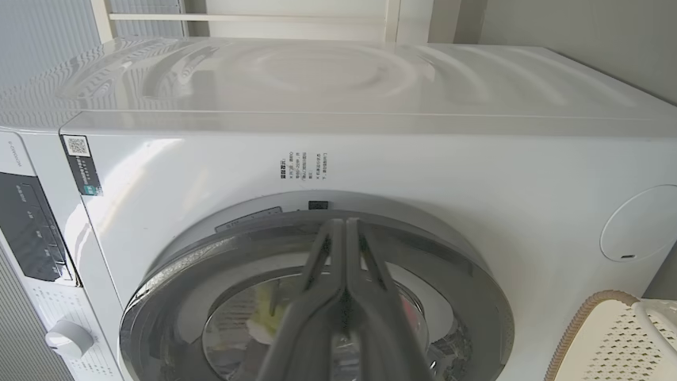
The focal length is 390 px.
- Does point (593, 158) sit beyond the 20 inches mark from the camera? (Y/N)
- N
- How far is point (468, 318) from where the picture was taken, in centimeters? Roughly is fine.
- 42 centimeters
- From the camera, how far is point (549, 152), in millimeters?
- 359 millimeters
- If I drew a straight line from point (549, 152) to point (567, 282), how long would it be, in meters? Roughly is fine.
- 0.19 meters
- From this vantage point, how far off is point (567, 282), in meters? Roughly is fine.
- 0.46 meters
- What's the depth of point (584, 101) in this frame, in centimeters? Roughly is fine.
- 43 centimeters
